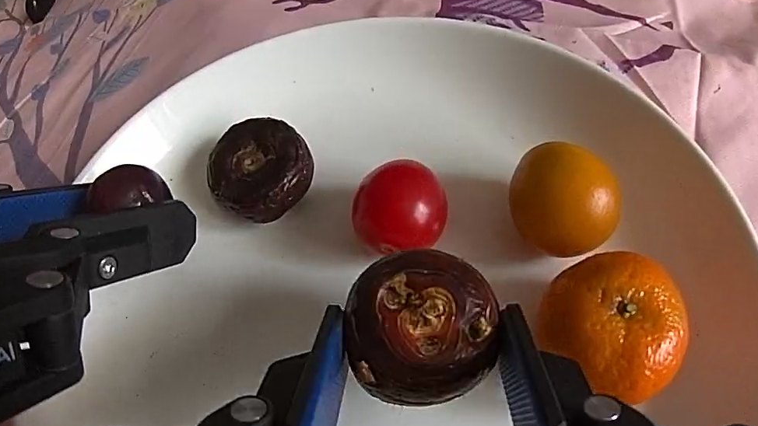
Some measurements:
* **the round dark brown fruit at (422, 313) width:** 0.04 metres.
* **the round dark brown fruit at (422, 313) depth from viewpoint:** 0.11 metres.
